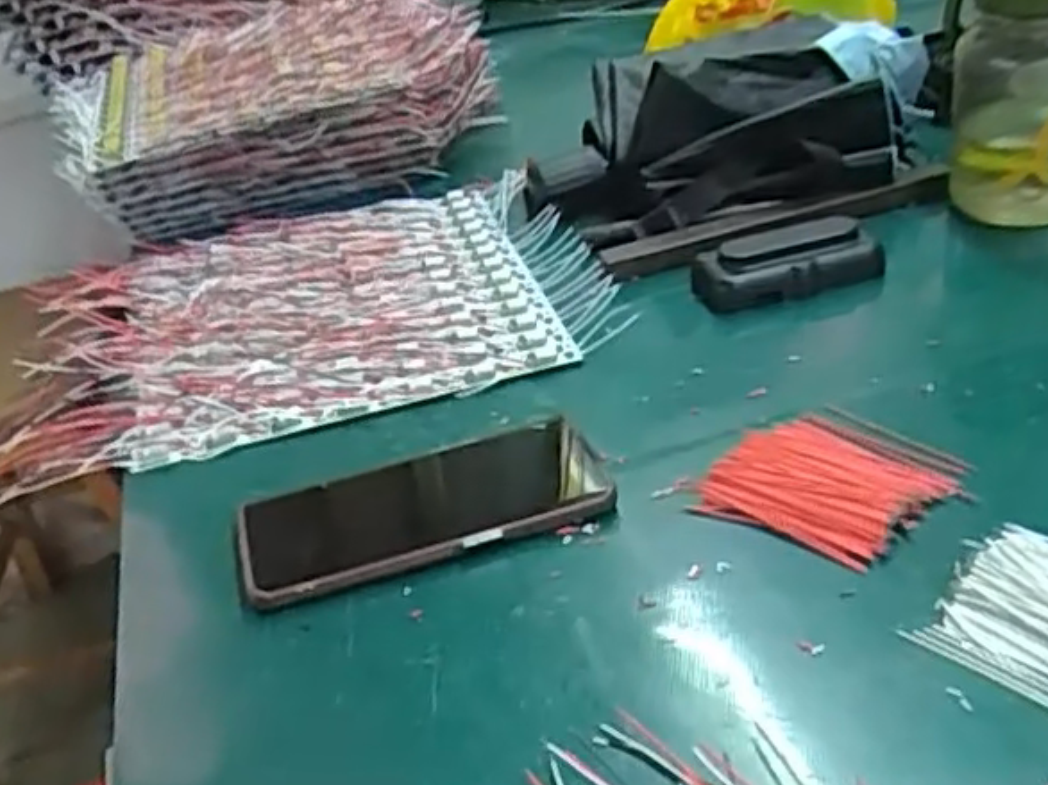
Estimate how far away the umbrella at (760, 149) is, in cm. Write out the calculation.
Edges: (528, 168), (924, 83)
Real size: about 25.9 cm
Size in the image = sqrt((924 - 528)^2 + (168 - 83)^2) = 405 px
Focal length: about 1090 px
Depth = focal length * real size / size in the image = 1090 * 25.9 / 405 = 69.7 cm
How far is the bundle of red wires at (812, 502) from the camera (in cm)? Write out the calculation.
Edges: (692, 509), (966, 467)
Real size: about 12.0 cm
Size in the image = sqrt((966 - 692)^2 + (509 - 467)^2) = 277 px
Depth = focal length * real size / size in the image = 1090 * 12.0 / 277 = 47.2 cm
